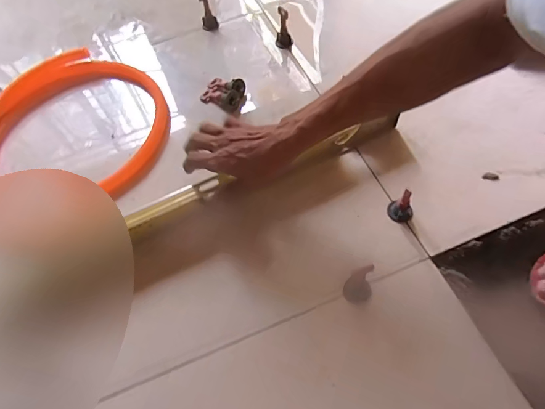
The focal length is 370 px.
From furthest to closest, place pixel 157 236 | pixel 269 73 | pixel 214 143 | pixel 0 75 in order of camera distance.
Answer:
pixel 0 75
pixel 269 73
pixel 157 236
pixel 214 143

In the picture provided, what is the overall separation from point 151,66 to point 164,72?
0.03m

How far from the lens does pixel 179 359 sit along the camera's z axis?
1.445 ft

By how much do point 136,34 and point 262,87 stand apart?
1.048 ft

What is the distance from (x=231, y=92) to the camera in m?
0.61

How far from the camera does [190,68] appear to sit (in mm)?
706

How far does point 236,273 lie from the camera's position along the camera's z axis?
1.585 ft

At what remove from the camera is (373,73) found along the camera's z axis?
0.33 m

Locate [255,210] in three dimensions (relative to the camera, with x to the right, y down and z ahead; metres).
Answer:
(-0.024, 0.008, 0.527)

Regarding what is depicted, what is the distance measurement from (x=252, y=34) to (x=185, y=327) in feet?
1.80

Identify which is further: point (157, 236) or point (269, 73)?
point (269, 73)

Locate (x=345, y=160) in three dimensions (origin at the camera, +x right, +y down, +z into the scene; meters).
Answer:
(0.111, -0.067, 0.562)

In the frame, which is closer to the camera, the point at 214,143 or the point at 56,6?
the point at 214,143

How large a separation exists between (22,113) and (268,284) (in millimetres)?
522

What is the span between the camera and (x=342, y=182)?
54.4 cm

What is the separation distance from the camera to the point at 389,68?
0.33 m

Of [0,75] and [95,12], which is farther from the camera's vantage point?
[95,12]

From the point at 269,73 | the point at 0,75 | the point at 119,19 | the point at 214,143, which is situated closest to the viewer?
the point at 214,143

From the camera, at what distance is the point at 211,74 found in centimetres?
68.6

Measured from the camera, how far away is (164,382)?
0.43 m

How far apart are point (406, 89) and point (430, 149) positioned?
24.0cm

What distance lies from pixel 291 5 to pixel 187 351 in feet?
2.39

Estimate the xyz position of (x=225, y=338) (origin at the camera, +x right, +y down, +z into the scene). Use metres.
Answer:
(-0.056, 0.161, 0.447)
